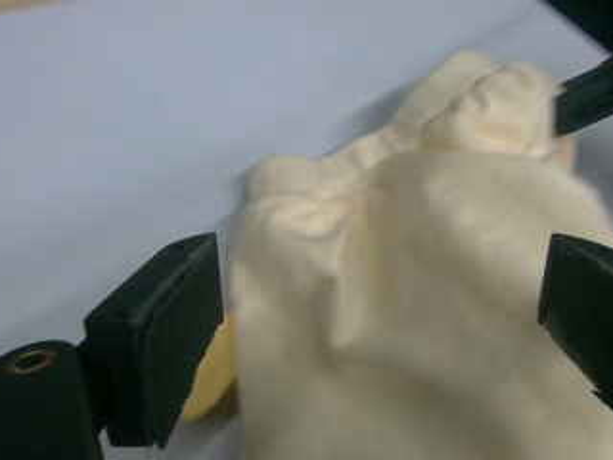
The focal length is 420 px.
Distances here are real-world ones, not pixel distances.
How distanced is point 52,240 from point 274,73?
15.9cm

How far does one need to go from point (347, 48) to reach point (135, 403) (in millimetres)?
288

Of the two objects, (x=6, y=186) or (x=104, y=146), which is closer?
(x=6, y=186)

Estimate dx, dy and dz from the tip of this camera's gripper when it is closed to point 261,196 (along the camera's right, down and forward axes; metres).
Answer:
(-0.041, -0.024, 0.089)

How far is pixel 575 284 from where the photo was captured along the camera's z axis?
0.081 metres

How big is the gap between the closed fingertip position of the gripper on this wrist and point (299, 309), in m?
0.062

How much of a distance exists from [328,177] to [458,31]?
9.43 inches

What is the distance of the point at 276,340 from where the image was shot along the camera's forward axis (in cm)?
16.4

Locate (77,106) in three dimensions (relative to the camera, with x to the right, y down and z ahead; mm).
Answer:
(-115, -63, 221)

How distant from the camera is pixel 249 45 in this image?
276 mm

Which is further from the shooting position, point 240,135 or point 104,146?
point 240,135

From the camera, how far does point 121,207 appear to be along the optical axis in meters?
0.199

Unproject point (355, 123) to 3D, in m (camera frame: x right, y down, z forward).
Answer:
(0.032, -0.068, 0.265)

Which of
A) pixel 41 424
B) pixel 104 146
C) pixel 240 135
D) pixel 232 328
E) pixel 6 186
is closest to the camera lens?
pixel 41 424

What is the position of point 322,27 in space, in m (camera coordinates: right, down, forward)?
(0.012, -0.149, 0.305)

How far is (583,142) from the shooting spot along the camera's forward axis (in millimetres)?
320

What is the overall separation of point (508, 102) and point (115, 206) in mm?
199

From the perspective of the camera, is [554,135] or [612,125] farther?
[612,125]

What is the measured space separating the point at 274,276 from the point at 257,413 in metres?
0.051

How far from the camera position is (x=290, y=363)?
0.520 ft

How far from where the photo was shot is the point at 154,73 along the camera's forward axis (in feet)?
0.801

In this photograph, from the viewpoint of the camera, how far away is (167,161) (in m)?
0.217

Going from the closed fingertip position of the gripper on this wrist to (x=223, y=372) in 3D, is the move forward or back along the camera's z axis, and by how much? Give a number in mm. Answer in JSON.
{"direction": "forward", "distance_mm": 54}

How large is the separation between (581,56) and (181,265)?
18.50 inches

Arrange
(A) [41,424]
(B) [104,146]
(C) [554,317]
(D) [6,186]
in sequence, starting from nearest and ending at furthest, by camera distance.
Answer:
1. (A) [41,424]
2. (C) [554,317]
3. (D) [6,186]
4. (B) [104,146]

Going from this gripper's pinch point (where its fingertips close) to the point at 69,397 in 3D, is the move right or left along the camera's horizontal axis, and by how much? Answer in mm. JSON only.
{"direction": "left", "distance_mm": 50}

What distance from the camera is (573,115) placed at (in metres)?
0.227
